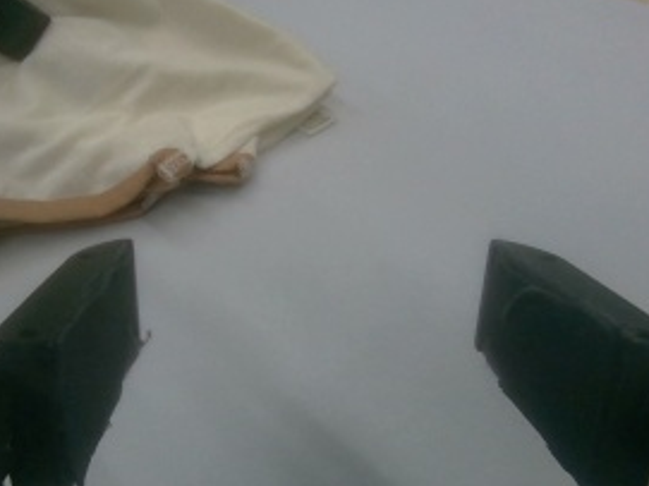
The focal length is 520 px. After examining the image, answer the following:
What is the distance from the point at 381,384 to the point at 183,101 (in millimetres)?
149

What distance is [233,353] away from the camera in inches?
6.15

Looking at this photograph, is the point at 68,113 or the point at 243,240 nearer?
the point at 243,240

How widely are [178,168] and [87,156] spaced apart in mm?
44

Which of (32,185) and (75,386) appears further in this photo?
(32,185)

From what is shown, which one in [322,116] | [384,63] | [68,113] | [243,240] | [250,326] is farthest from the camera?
[384,63]

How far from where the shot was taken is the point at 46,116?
206 mm

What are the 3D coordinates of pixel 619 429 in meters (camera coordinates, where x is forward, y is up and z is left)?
(0.074, -0.025, -0.039)

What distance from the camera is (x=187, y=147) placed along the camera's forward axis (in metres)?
0.196

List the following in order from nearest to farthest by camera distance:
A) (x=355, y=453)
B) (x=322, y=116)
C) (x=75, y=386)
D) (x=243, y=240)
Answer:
(x=75, y=386) → (x=355, y=453) → (x=243, y=240) → (x=322, y=116)

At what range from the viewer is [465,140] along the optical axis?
0.808ft

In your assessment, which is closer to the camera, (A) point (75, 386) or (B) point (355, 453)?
(A) point (75, 386)

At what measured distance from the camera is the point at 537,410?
0.086m

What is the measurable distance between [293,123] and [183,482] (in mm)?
155

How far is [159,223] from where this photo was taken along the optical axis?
189mm

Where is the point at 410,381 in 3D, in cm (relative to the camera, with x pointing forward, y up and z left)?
(15.8, -4.1, -2.5)

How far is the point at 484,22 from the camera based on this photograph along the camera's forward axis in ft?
1.105

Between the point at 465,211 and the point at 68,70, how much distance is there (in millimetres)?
180

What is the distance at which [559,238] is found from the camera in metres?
0.208

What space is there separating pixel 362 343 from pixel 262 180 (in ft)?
0.271

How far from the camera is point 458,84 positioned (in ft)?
0.918

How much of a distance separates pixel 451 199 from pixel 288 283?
0.080m

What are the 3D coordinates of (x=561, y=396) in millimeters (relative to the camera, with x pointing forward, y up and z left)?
(81, -23, -34)
